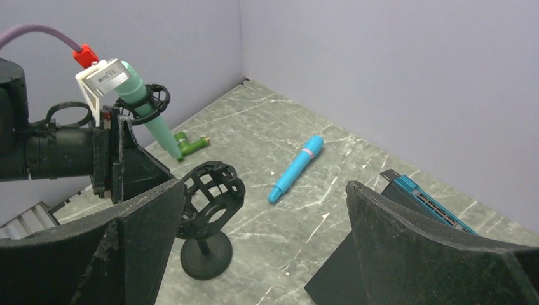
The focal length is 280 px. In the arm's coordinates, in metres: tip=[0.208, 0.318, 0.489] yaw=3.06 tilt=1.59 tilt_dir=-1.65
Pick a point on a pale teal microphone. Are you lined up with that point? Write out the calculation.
Pale teal microphone: pixel (131, 91)
Going straight down, the gripper lands: below the image
Gap right in the image ≈ -0.226 m
Gap up in the image ≈ 0.273 m
Image right, in the arm's axes = (cos(yaw), sin(yaw)) = (cos(3.06), sin(3.06)) = (-0.997, 0.082)
Image up, in the arm's axes = (-sin(yaw), cos(yaw)) = (-0.082, -0.997)
Move = gap right × image right + gap up × image up = -0.226 × (-0.997, 0.082) + 0.273 × (-0.082, -0.997) = (0.203, -0.291) m
Goal = tip + move = (0.208, 0.318) + (0.203, -0.291) = (0.411, 0.027) m
Length of the move = √(0.203² + (-0.291)²) = 0.355 m
Lined up (within 0.02 m)? 0.355 ≥ 0.02, so no
